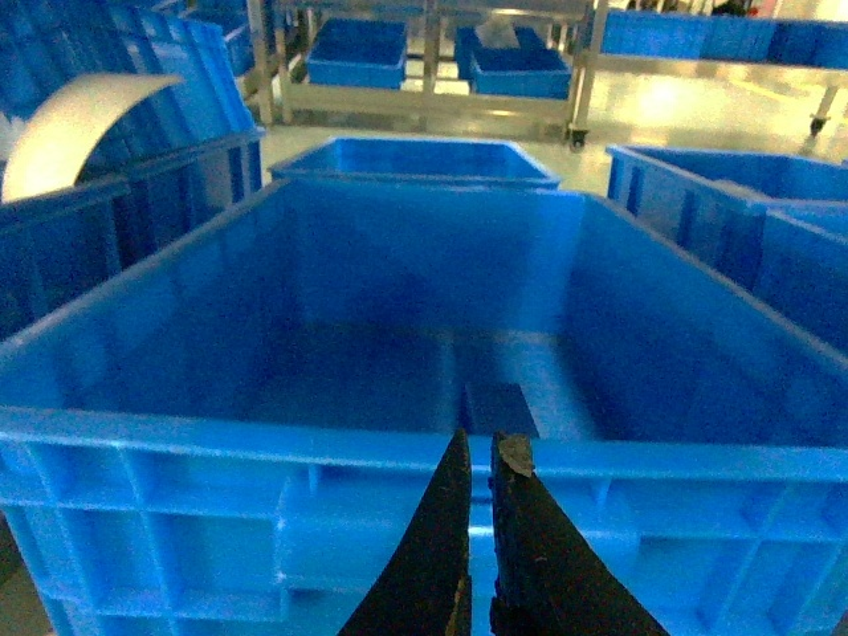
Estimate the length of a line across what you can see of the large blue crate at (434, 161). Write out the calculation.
True span: about 32.0 cm
Edge pixels: (297, 156), (544, 166)
Span in the image = sqrt((544 - 297)^2 + (166 - 156)^2) = 247 px
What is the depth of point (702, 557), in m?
0.17
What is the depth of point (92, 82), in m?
0.49
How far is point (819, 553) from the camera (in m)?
0.17
